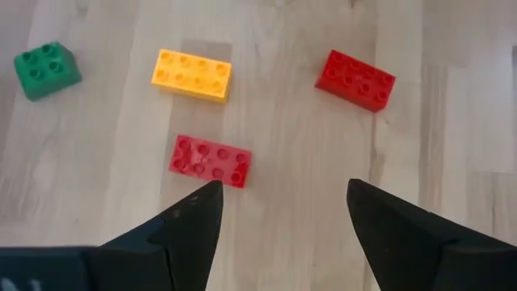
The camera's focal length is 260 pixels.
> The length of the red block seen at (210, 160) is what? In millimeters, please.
64 mm
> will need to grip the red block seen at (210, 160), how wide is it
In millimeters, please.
31 mm
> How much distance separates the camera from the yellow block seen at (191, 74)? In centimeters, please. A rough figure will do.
22 cm
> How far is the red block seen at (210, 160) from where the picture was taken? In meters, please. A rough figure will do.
0.22 m
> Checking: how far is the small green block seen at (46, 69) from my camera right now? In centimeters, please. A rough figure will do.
22 cm
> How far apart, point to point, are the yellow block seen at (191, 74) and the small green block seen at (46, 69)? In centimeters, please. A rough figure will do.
12 cm
